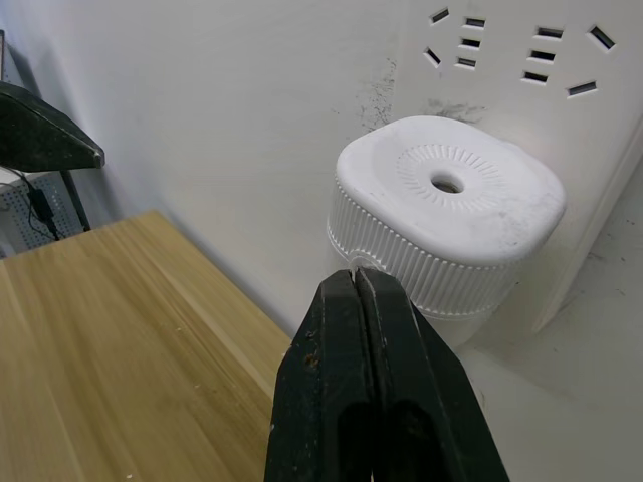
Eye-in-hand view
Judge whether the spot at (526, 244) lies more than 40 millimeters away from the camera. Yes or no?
yes
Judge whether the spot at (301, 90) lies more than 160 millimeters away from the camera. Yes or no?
yes
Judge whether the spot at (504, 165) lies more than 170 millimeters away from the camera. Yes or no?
no
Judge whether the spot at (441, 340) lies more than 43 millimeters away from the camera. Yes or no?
yes
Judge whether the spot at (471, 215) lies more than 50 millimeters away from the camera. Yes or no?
yes
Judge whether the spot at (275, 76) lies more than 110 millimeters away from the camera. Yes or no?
yes
